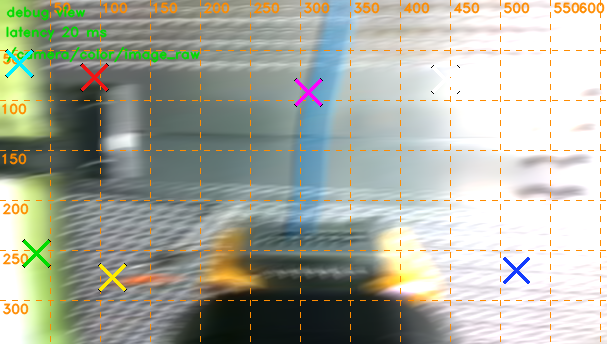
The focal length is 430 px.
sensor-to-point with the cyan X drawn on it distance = 18 in
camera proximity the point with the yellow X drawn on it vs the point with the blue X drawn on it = the point with the blue X drawn on it
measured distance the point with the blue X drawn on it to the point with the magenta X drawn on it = 11 in
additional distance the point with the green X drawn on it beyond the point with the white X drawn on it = 4 in
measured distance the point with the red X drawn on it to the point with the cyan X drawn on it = 3 in
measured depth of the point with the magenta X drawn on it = 16 in
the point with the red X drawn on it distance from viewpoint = 17 in
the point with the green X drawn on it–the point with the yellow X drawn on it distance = 4 in
